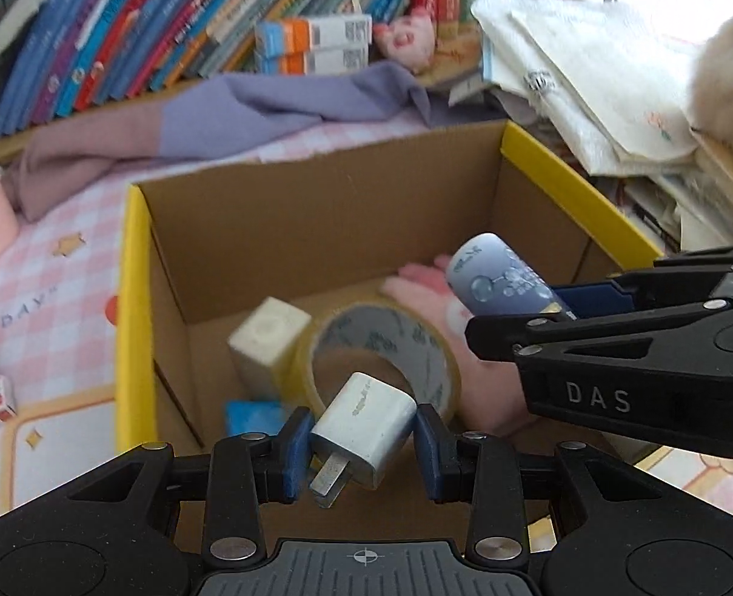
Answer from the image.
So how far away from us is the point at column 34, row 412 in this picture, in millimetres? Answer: Its depth is about 244 millimetres.
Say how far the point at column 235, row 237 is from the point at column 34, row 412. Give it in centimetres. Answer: I get 19.0 centimetres.
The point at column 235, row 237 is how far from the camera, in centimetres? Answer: Estimated at 26.3 centimetres.
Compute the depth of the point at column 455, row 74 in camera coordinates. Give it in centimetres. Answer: Roughly 51.0 centimetres.
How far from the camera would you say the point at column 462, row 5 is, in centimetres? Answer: Somewhere near 60.5 centimetres.
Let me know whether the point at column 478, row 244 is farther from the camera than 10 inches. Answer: nope
